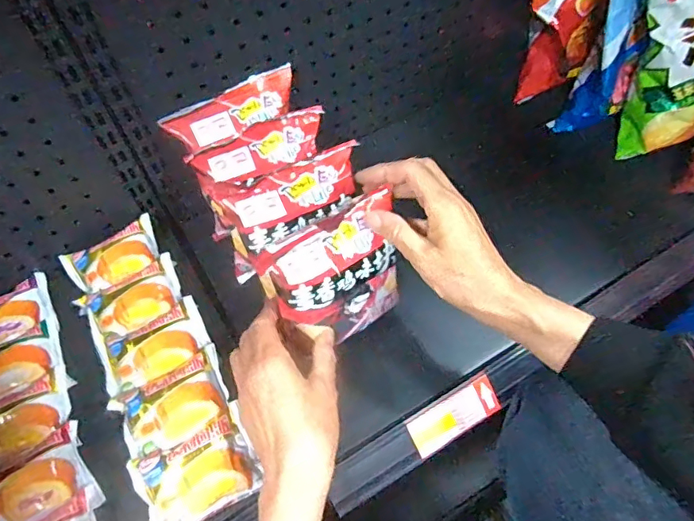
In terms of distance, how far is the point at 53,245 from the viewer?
534mm

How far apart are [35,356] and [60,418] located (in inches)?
2.80

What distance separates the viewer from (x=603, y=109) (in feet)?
2.002

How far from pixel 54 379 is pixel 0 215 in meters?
0.169

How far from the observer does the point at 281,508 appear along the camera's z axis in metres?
0.332

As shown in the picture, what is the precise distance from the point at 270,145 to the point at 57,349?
29.4 cm

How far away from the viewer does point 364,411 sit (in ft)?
1.587

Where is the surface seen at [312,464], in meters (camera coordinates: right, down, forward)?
(-0.024, 0.144, 0.351)

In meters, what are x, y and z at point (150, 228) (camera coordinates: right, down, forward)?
(-0.222, -0.036, 0.562)

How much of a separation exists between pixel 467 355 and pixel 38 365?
1.349 feet

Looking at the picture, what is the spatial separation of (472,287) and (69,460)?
367mm

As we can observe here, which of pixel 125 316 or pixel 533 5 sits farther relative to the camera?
pixel 533 5

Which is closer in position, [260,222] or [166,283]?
[260,222]

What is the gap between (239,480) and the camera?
1.337 feet

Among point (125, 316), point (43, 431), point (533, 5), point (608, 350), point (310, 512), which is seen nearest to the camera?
point (310, 512)

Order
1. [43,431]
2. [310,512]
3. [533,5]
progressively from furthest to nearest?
[533,5] → [43,431] → [310,512]

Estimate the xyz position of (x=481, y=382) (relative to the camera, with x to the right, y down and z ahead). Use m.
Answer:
(0.129, 0.117, 0.480)

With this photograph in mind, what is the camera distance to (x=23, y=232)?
1.664ft

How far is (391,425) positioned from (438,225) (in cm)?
21.3

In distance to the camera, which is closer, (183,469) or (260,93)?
(183,469)

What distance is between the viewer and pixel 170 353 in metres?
0.472

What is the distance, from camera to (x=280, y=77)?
1.663 feet

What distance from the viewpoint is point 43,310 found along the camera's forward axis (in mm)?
519
